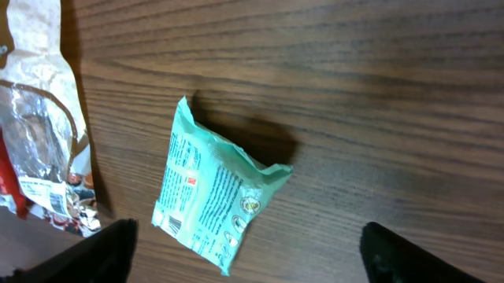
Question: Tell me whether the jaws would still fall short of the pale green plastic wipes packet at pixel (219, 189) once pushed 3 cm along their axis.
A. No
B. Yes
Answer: B

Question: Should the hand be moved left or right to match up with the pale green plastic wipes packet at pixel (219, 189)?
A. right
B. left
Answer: B

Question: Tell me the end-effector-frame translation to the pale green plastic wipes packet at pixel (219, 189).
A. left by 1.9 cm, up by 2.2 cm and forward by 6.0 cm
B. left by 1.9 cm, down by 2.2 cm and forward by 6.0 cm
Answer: B

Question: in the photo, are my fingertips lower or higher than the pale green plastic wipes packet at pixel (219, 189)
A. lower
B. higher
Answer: A

